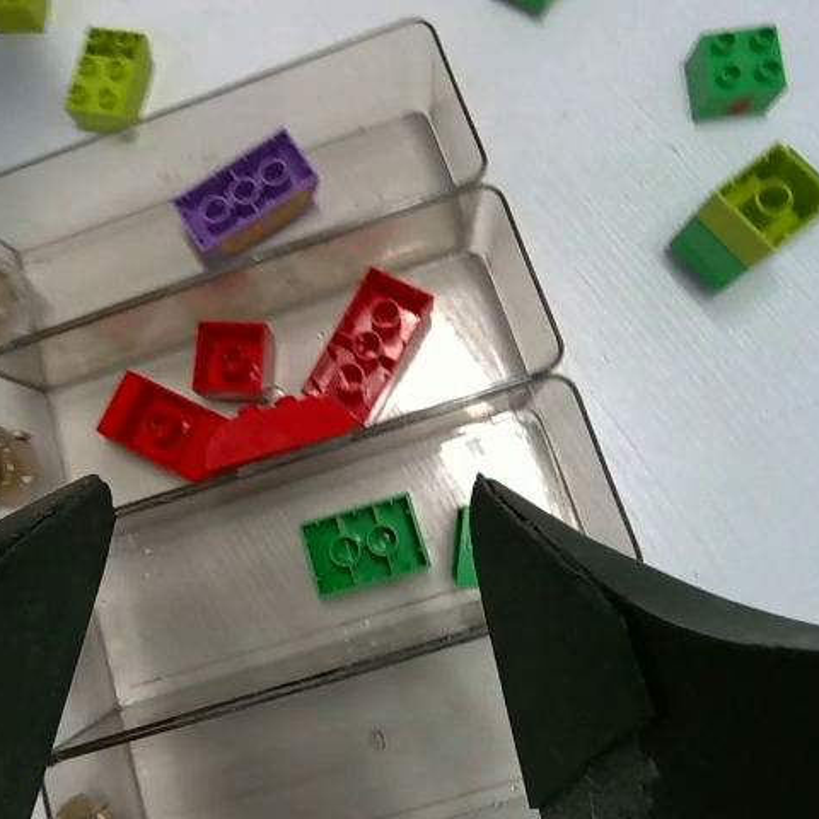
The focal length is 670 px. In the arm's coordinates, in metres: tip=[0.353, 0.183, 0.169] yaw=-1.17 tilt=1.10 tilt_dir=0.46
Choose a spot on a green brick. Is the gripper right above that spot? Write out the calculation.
Green brick: at (360, 546)
Spot straight below the gripper: (340, 524)
Error right in the picture: about 0.009 m
Error up in the picture: about -0.009 m
Picture right, in the arm's axes = (cos(yaw), sin(yaw)) = (cos(-1.17), sin(-1.17)) = (0.390, -0.921)
Picture up, in the arm's axes = (-sin(yaw), cos(yaw)) = (0.921, 0.390)
Move = error right * picture right + error up * picture up = 0.009 * (0.390, -0.921) + (-0.009) * (0.921, 0.390) = (-0.005, -0.012) m
Target = tip + move = (0.353, 0.183) + (-0.005, -0.012) = (0.348, 0.171) m
Length of the move = sqrt((-0.005)^2 + (-0.012)^2) = 0.013 m
Lined up (within 0.02 m)? 0.013 < 0.02, so yes
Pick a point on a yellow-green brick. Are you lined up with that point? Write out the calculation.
Yellow-green brick: at (778, 195)
Spot straight below the gripper: (340, 524)
Error right in the picture: about 0.171 m
Error up in the picture: about 0.123 m
Picture right, in the arm's axes = (cos(yaw), sin(yaw)) = (cos(-1.17), sin(-1.17)) = (0.390, -0.921)
Picture up, in the arm's axes = (-sin(yaw), cos(yaw)) = (0.921, 0.390)
Move = error right * picture right + error up * picture up = 0.171 * (0.390, -0.921) + 0.123 * (0.921, 0.390) = (0.180, -0.110) m
Target = tip + move = (0.353, 0.183) + (0.180, -0.110) = (0.533, 0.073) m
Length of the move = sqrt(0.180^2 + (-0.110)^2) = 0.211 m
Lined up (within 0.02 m)? 0.211 >= 0.02, so no
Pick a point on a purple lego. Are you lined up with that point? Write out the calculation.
Purple lego: at (246, 200)
Spot straight below the gripper: (340, 524)
Error right in the picture: about -0.046 m
Error up in the picture: about 0.153 m
Picture right, in the arm's axes = (cos(yaw), sin(yaw)) = (cos(-1.17), sin(-1.17)) = (0.390, -0.921)
Picture up, in the arm's axes = (-sin(yaw), cos(yaw)) = (0.921, 0.390)
Move = error right * picture right + error up * picture up = -0.046 * (0.390, -0.921) + 0.153 * (0.921, 0.390) = (0.123, 0.102) m
Target = tip + move = (0.353, 0.183) + (0.123, 0.102) = (0.476, 0.285) m
Length of the move = sqrt(0.123^2 + 0.102^2) = 0.160 m
Lined up (within 0.02 m)? 0.160 >= 0.02, so no
